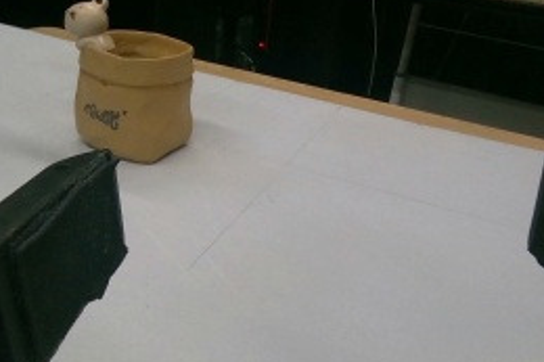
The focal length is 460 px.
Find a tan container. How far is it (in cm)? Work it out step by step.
Pixel: (137, 78)
Endpoints: (76, 95), (189, 98)
Size in pixels = √((189 - 76)² + (98 - 95)²) = 113 px
True size ≈ 7.8 cm
Depth = focal length × true size / size in pixels = 460 × 7.8 / 113 = 31.8 cm
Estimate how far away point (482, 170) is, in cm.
37.3
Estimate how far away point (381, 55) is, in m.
1.741
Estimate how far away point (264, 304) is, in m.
0.218
